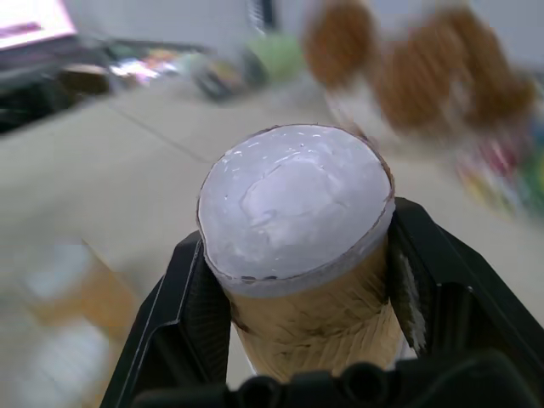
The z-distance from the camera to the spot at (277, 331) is 7.4 cm.
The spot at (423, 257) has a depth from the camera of 6.3 cm.
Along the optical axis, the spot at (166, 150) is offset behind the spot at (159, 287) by 41.2 cm.
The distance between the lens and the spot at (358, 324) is 7.7 cm.
